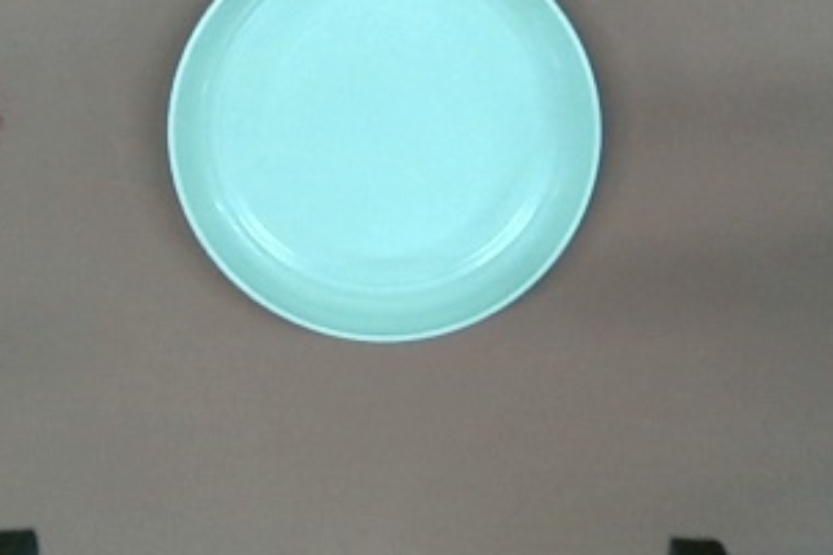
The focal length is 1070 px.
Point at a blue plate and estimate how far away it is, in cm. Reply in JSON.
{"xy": [386, 127], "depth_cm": 51.0}
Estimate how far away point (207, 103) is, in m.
0.495
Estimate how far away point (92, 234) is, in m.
0.523
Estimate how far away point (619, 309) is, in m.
0.545
